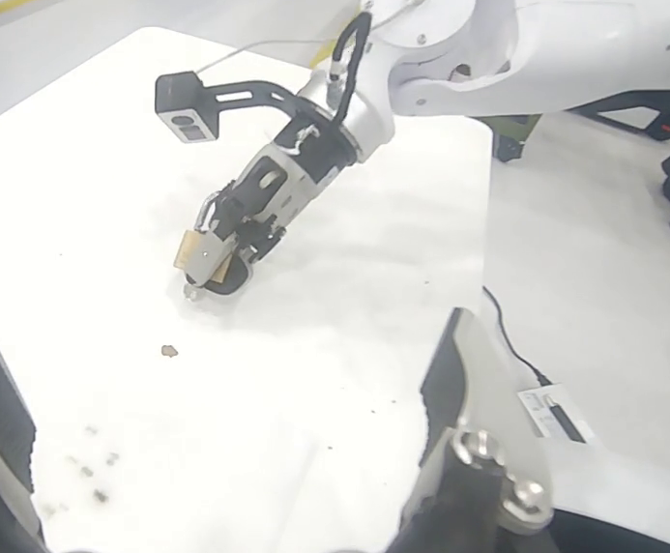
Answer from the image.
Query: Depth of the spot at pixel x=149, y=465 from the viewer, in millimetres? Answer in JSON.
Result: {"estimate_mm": 288}
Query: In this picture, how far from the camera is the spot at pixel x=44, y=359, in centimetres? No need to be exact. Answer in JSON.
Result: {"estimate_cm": 31}
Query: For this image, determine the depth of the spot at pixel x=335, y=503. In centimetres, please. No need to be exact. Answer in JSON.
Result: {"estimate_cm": 31}
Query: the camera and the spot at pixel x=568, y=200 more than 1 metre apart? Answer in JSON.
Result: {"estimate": true}
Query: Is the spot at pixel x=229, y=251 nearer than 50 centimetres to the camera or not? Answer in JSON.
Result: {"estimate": true}
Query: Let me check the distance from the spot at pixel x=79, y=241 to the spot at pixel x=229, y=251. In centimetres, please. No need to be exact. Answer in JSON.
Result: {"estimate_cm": 17}
